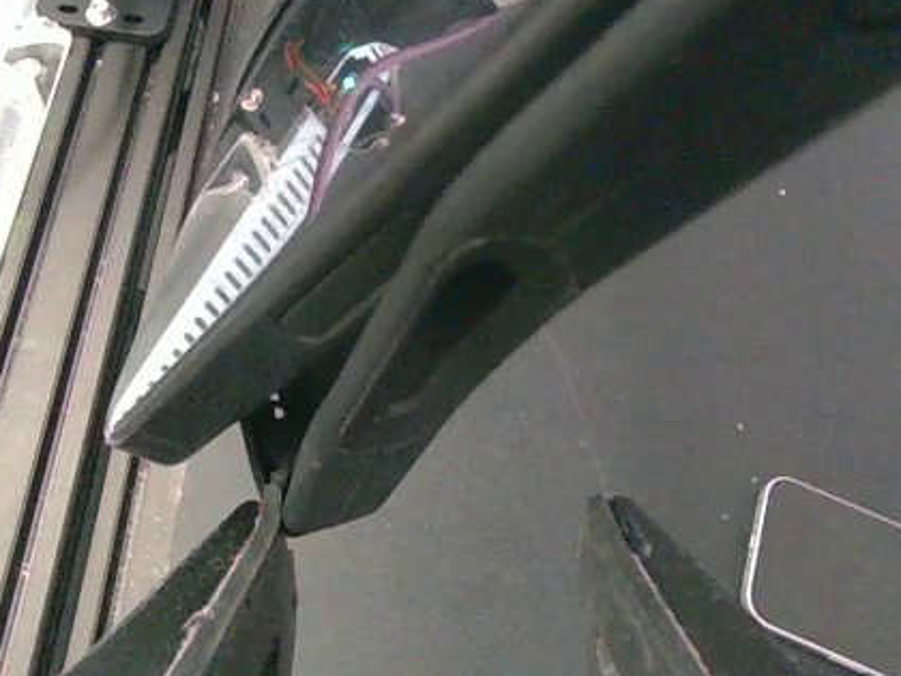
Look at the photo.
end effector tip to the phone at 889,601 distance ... 38 cm.
